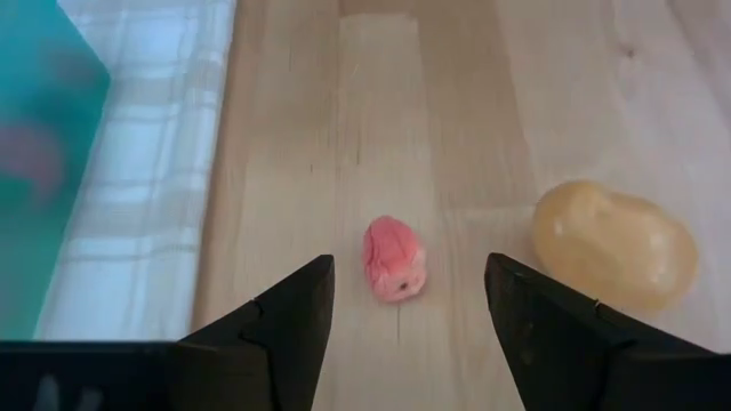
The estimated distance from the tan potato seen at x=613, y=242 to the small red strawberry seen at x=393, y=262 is 7.8 cm.
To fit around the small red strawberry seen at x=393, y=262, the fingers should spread 2.5 cm.
